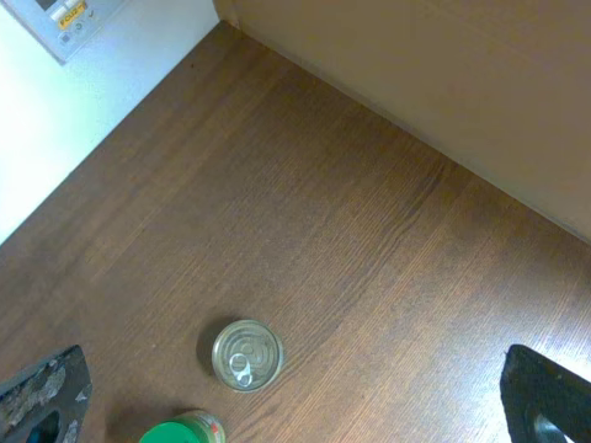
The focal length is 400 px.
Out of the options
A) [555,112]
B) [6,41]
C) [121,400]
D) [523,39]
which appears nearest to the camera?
[523,39]

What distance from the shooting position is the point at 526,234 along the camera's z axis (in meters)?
0.480

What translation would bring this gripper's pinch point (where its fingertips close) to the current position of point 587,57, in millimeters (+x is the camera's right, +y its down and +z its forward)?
(222, -159, 204)

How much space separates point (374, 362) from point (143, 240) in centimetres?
32.5

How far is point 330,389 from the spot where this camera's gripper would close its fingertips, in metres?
0.386

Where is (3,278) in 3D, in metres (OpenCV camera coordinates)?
(-0.383, 0.075, 0.521)

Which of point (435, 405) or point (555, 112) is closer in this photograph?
point (555, 112)

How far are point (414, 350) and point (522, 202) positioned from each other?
0.228 m

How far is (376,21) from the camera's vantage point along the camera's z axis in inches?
16.27

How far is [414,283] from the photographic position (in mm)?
474

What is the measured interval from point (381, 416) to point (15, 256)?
504 mm

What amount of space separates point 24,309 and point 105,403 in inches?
6.48

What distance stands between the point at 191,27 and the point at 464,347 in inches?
22.04

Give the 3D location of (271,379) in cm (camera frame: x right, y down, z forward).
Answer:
(-2.6, 16.9, 42.6)

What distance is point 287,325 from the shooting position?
47.2 centimetres

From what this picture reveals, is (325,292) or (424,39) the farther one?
(325,292)

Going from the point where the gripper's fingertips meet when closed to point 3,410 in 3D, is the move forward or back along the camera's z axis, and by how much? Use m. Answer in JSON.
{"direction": "back", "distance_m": 0.029}

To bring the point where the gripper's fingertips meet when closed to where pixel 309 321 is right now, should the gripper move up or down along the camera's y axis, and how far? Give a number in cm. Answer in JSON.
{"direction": "down", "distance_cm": 8.4}

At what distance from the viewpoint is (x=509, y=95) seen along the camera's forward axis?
14.82 inches

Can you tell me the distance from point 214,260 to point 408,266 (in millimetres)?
238

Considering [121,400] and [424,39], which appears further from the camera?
[121,400]

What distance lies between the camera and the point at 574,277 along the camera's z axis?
460mm

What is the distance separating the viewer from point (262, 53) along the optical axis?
594 millimetres

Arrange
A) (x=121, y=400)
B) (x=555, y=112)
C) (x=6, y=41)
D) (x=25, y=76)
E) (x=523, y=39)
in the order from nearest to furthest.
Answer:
1. (x=523, y=39)
2. (x=555, y=112)
3. (x=6, y=41)
4. (x=25, y=76)
5. (x=121, y=400)

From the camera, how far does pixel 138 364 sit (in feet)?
1.553

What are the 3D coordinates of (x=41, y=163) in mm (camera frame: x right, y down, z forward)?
(-325, -75, 509)

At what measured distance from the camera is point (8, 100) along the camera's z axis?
427mm
